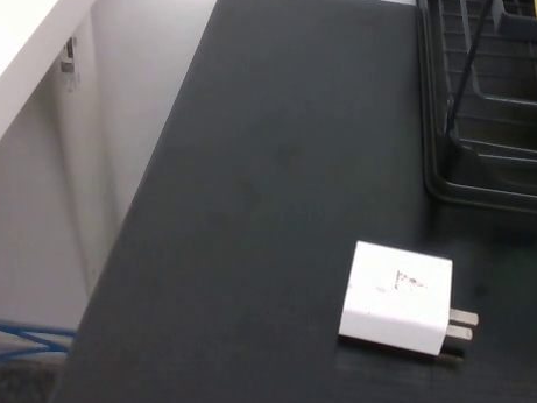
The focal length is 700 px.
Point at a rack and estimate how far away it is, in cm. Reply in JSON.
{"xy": [495, 150], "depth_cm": 49.5}
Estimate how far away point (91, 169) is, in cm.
80.1
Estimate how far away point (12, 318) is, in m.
1.01
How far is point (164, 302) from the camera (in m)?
0.37
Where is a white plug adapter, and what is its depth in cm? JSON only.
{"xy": [397, 301], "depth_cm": 35.6}
